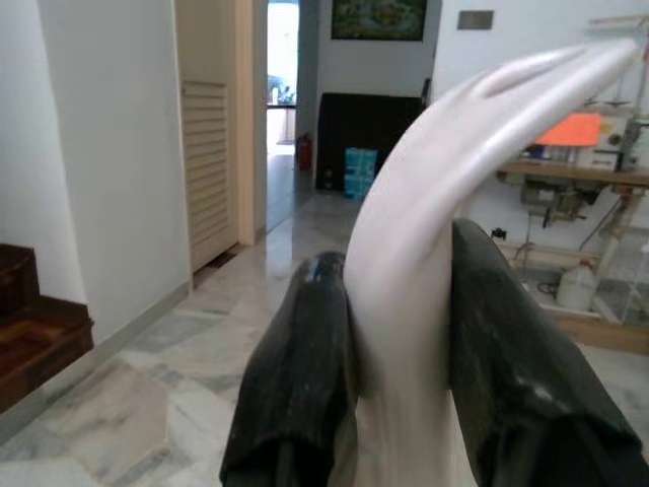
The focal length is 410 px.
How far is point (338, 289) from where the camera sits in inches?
2.92

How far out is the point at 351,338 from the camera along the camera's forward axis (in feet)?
0.244

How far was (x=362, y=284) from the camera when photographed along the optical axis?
0.070m

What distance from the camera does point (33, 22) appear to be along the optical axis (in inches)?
38.05

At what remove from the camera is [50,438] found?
3.340 feet

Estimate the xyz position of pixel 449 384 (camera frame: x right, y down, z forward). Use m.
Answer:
(0.023, 0.027, 0.075)

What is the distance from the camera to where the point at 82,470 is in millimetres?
949

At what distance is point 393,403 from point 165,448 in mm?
1136

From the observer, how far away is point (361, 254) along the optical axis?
0.070m

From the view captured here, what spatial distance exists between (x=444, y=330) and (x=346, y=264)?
2.1cm

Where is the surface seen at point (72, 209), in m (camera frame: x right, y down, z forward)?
(-0.690, -0.074, 1.114)

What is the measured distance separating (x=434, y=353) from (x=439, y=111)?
4.3cm

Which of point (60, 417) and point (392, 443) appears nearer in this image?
point (392, 443)

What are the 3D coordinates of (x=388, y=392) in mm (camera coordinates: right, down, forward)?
(12, 30, 78)

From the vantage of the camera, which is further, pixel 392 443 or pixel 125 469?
pixel 125 469

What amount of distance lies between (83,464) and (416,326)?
1.187 meters

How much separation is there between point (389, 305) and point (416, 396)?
0.069ft

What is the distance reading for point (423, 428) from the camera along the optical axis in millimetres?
80

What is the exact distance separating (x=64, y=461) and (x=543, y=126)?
1.242 metres

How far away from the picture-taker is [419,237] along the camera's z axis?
6.3 cm
